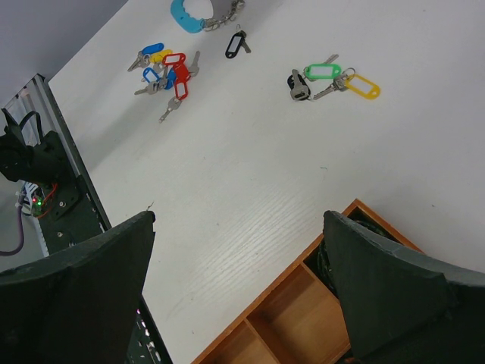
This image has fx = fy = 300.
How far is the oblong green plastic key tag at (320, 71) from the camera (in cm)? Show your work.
Physical span ≈ 4.9 cm
Endpoints: (305, 71), (341, 71)
Apparent span = 341 - 305 = 36 px
Distance = focal length · physical span / apparent span = 300 · 4.9 / 36 = 40.8 cm
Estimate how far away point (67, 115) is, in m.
0.62
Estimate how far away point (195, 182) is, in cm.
44.3
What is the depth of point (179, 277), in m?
0.41
